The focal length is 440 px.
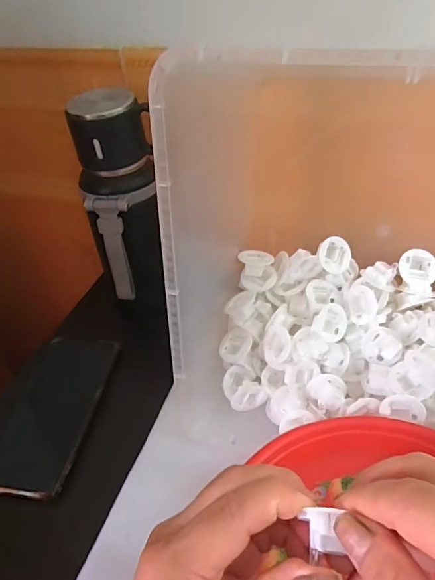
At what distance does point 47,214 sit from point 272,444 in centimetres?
88.0

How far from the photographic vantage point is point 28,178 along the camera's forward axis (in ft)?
3.163

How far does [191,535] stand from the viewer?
183 millimetres

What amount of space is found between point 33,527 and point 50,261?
70.6 centimetres

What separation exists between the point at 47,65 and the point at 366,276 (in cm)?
79.3

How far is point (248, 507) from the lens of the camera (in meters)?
0.184

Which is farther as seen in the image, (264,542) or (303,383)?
(303,383)

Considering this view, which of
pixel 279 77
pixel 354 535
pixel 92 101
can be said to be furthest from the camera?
pixel 92 101

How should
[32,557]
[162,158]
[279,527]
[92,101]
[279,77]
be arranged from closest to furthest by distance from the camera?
1. [279,527]
2. [162,158]
3. [279,77]
4. [92,101]
5. [32,557]

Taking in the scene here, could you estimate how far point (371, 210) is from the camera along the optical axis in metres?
0.394

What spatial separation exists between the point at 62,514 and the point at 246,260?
13.80 inches

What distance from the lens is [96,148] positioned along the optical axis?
40.5 centimetres

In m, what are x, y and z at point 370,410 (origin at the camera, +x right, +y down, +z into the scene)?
(0.123, 0.097, 0.353)

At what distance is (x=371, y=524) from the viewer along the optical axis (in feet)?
0.577

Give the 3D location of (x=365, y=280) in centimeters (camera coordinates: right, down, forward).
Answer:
(13.0, -0.8, 38.8)

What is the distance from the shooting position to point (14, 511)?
44.4 centimetres

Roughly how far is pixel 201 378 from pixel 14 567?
0.922 feet

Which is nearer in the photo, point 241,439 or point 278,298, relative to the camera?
point 241,439

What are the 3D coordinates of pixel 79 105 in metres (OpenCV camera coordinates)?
(-0.127, -0.170, 0.405)

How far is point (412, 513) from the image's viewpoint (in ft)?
0.524

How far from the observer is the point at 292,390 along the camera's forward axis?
1.203 feet

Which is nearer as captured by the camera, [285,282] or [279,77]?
[279,77]

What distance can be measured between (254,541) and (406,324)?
23.3 cm
